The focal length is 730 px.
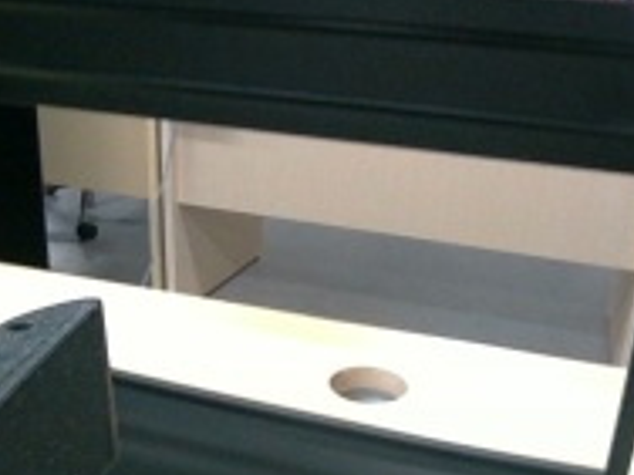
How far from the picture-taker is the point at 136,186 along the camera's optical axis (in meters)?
1.845

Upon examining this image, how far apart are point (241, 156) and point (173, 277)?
376 millimetres

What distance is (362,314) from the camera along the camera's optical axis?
2.006 meters

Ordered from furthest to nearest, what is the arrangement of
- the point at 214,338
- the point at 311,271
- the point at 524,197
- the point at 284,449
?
the point at 311,271 > the point at 524,197 > the point at 214,338 > the point at 284,449

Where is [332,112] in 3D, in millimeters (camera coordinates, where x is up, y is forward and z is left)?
(47, 284, -6)

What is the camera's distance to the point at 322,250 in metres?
2.463

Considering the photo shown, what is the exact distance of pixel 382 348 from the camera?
42.0 centimetres

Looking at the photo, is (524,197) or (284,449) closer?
(284,449)

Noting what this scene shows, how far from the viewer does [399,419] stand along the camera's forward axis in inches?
13.82

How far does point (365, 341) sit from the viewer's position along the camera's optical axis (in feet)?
1.396

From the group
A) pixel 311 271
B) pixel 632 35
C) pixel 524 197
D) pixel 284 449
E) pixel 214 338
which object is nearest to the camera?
pixel 632 35

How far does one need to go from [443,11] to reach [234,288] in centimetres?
191.5

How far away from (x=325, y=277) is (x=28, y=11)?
1.947 metres

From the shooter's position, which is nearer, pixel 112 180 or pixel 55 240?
pixel 112 180

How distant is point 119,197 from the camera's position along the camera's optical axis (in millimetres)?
2893

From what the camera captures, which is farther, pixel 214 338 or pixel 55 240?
pixel 55 240

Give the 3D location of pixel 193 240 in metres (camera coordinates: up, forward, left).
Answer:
(-0.012, 1.936, 0.317)

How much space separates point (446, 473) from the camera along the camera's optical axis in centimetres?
28.5

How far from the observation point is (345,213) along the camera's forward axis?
1.703m

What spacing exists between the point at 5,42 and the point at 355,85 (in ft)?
0.522

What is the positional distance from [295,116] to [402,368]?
170mm

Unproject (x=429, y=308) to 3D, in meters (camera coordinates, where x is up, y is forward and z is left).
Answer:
(-0.203, 2.066, -0.323)

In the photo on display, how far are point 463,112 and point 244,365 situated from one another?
196 mm
